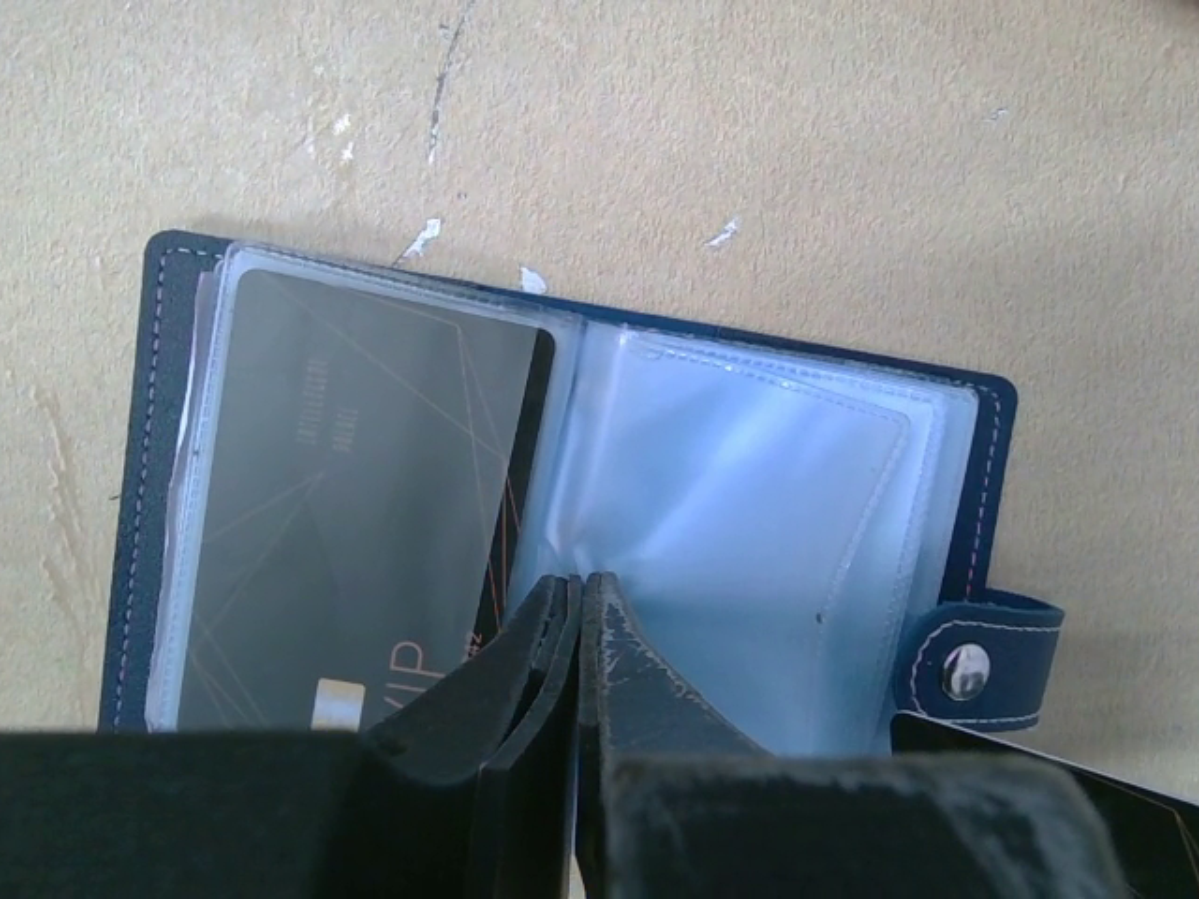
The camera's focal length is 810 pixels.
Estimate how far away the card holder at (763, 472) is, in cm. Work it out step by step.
True size ≈ 16.2 cm
Edges: (123, 478), (986, 567)
Apparent size = √((986 − 123)² + (567 − 478)²) = 868 px
Depth = focal length × true size / apparent size = 810 × 16.2 / 868 = 15.1 cm
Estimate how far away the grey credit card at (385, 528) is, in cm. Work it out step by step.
True size ≈ 5.3 cm
Edges: (209, 497), (509, 551)
Apparent size = √((509 − 209)² + (551 − 497)²) = 305 px
Depth = focal length × true size / apparent size = 810 × 5.3 / 305 = 14.1 cm
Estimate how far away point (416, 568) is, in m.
0.14
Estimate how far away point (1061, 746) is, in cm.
16.0
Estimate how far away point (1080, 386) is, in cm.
15.3
